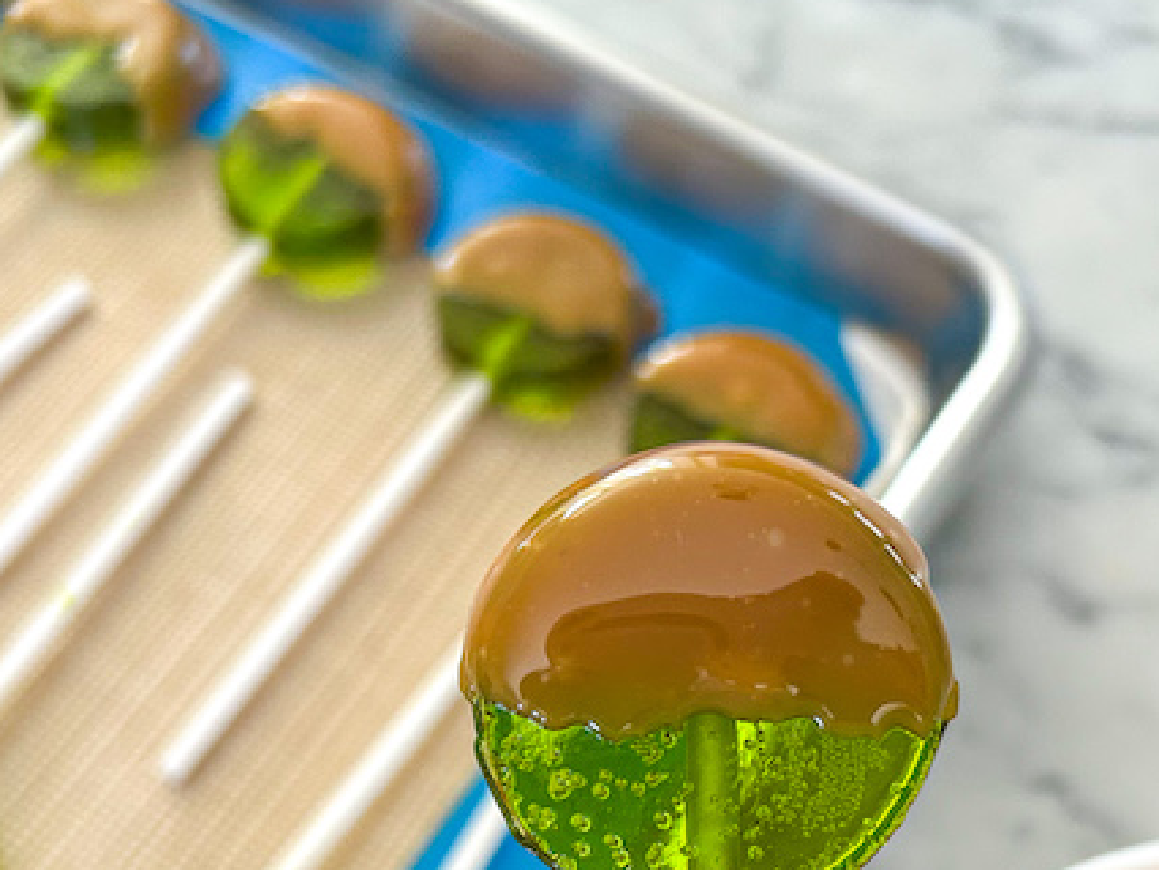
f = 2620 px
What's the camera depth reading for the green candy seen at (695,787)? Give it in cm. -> 24 cm
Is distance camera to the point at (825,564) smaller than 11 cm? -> No
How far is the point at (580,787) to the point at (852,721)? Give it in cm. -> 3 cm
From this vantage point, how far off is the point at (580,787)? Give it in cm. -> 24 cm
